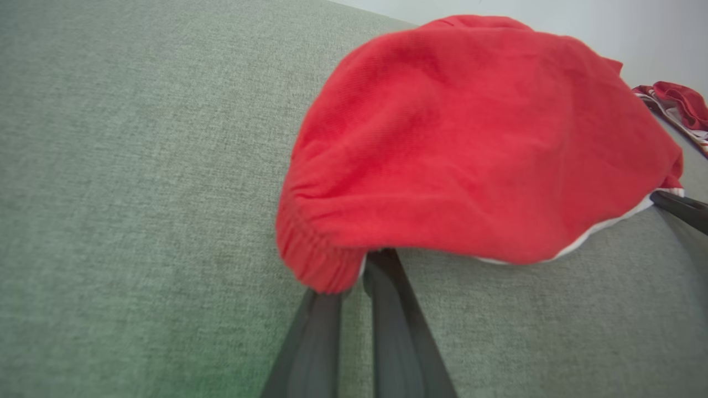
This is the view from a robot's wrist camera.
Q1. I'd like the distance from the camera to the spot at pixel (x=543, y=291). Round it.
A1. 11 cm

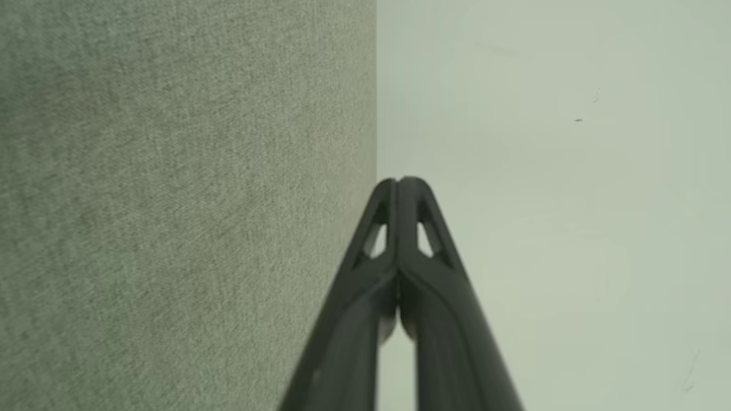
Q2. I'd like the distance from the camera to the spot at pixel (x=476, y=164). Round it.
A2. 44 cm

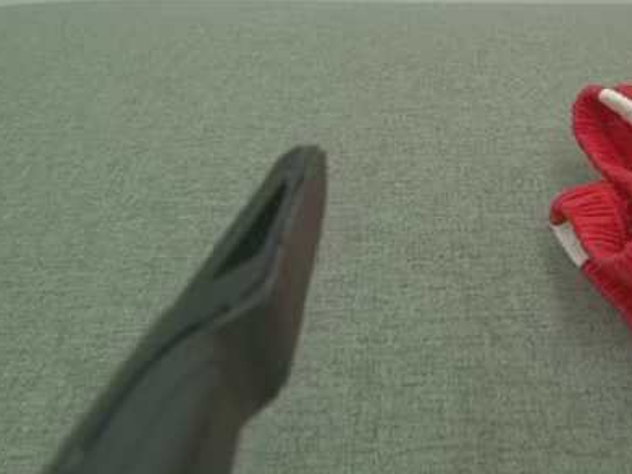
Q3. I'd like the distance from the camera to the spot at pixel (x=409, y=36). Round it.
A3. 38 cm

